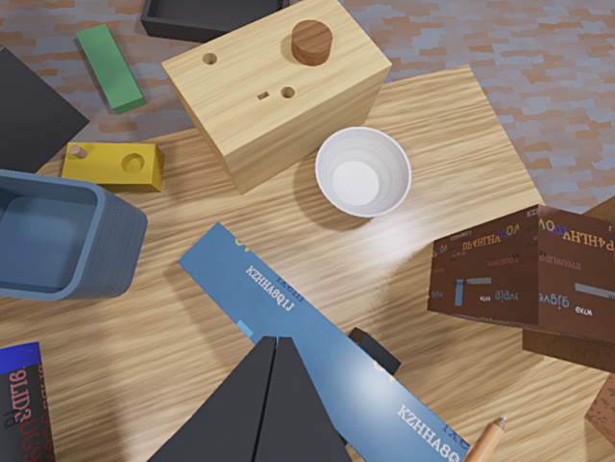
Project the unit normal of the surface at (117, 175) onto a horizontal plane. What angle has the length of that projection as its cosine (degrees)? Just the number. 90
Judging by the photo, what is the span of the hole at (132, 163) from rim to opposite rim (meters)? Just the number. 0.019
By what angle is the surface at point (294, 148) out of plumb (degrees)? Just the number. 0
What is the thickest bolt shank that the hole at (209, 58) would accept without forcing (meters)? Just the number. 0.011
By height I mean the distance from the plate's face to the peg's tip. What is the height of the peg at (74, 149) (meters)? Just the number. 0.009
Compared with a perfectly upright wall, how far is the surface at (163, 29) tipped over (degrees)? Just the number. 0
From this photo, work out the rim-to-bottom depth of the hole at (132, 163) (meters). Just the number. 0.008
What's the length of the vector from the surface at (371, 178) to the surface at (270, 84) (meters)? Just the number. 0.127
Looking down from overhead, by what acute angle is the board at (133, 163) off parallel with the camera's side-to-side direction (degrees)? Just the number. 2
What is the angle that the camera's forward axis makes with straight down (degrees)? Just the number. 14
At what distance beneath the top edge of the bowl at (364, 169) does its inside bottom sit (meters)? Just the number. 0.028
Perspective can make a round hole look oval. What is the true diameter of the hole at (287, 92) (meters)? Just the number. 0.011
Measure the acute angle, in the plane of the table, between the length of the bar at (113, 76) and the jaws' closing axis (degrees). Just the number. 58
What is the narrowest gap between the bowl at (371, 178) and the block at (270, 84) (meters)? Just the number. 0.007
